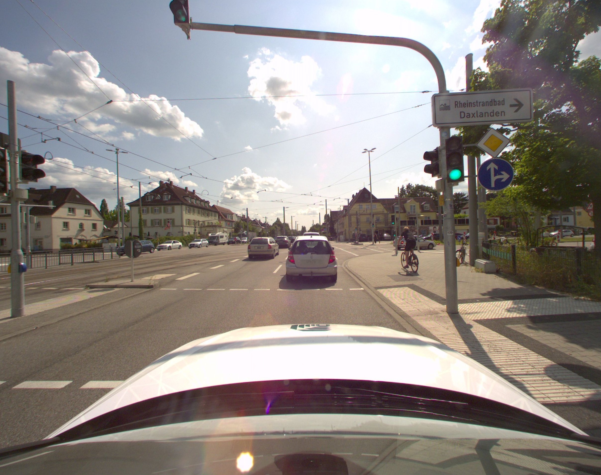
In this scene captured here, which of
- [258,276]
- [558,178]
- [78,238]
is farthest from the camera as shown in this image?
[78,238]

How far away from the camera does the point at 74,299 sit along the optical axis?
610 centimetres

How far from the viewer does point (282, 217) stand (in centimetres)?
5993

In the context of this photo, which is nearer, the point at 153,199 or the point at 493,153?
the point at 493,153

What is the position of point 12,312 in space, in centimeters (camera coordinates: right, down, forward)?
(-579, 149, 506)

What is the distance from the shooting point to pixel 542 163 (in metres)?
6.78

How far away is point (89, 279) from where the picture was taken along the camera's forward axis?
9592 millimetres

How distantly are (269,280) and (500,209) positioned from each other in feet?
42.8

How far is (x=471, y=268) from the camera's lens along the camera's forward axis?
9.10 metres

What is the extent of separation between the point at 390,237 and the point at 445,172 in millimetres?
48524

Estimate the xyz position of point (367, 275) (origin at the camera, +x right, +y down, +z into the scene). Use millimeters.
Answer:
(2524, 1407, 9061)

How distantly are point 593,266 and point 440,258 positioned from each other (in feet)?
28.2

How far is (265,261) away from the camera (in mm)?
14801

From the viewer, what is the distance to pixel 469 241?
10.4 meters

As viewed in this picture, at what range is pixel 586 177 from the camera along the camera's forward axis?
577 centimetres

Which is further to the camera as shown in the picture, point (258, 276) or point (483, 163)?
point (258, 276)

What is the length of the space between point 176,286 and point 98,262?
13.1 m

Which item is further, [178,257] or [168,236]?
[168,236]

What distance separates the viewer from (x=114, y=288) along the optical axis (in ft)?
23.7

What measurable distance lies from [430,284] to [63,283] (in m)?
12.3

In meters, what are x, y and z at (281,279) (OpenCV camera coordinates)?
(-0.67, 1.48, 8.65)

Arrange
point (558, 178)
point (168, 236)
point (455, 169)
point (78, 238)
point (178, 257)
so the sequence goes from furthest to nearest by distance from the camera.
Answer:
1. point (78, 238)
2. point (168, 236)
3. point (178, 257)
4. point (558, 178)
5. point (455, 169)

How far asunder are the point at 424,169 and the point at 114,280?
1049 cm
